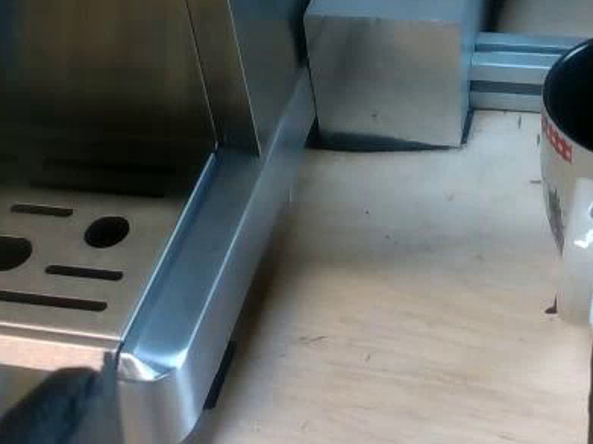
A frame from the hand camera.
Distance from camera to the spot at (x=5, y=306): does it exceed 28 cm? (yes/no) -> Yes.
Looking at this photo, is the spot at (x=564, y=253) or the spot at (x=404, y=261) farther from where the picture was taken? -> The spot at (x=404, y=261).
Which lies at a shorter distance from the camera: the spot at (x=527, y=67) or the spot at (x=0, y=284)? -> The spot at (x=0, y=284).
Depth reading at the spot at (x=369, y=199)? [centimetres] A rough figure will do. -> 47 cm.
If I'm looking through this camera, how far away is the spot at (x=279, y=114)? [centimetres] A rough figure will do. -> 44 cm.
